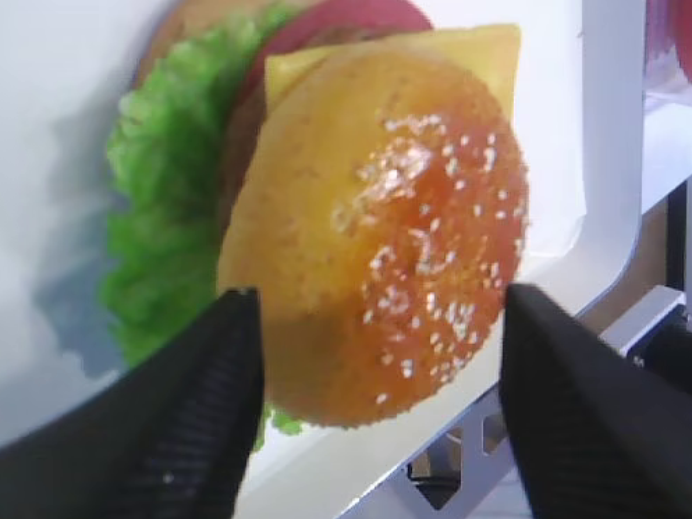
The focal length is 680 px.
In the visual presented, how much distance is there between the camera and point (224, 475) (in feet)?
0.326

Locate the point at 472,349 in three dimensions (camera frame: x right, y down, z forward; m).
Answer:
(0.031, 0.022, 0.169)

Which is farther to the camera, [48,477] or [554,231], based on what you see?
[554,231]

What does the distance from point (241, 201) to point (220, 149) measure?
0.102 ft

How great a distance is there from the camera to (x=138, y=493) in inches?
2.52

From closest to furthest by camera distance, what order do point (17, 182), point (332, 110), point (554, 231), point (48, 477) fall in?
point (48, 477)
point (332, 110)
point (17, 182)
point (554, 231)

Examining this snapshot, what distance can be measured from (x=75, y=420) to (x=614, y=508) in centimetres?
5.8

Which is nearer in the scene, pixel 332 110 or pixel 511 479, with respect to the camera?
pixel 332 110

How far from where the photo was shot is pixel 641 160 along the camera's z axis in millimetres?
296

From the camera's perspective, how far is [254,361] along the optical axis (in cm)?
11.4

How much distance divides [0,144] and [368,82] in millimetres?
83

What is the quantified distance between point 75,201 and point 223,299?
76mm

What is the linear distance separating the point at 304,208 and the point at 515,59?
0.281 feet

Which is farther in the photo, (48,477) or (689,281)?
(689,281)

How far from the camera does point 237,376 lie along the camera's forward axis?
0.338 feet

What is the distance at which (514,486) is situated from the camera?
55.0 cm

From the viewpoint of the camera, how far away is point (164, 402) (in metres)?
0.080

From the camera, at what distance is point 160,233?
162 millimetres

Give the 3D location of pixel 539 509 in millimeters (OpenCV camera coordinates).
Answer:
(29, 37, 104)

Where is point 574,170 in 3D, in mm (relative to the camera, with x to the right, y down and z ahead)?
(106, -41, 310)

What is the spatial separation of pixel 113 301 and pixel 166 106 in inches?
1.81

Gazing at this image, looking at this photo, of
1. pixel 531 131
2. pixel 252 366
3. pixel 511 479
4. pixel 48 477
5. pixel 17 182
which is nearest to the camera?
pixel 48 477

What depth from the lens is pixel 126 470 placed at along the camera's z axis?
0.065 m
